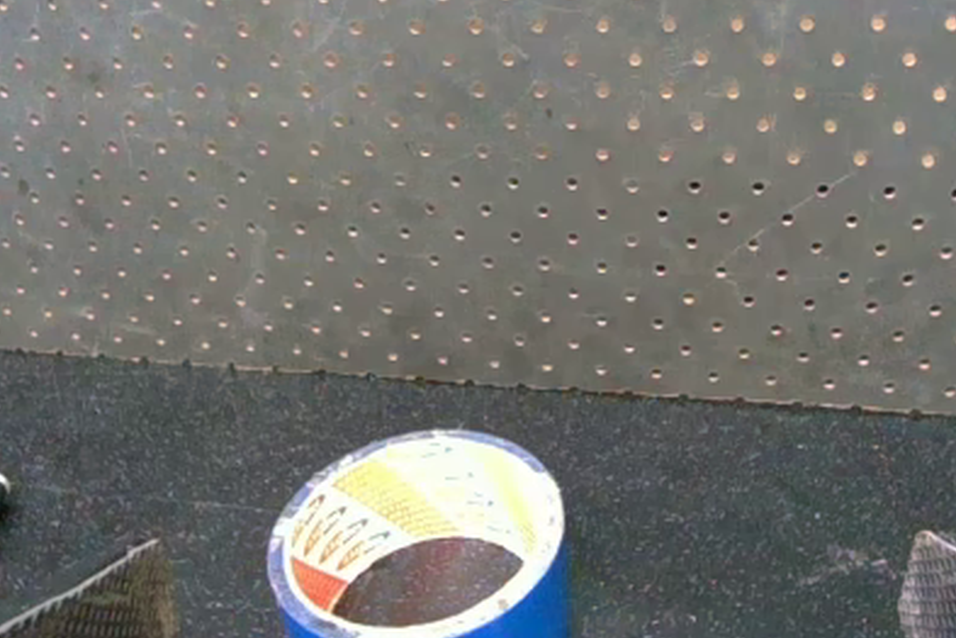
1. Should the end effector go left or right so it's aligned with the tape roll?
left
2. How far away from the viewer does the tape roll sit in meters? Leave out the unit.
0.303
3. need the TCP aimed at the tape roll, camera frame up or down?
down
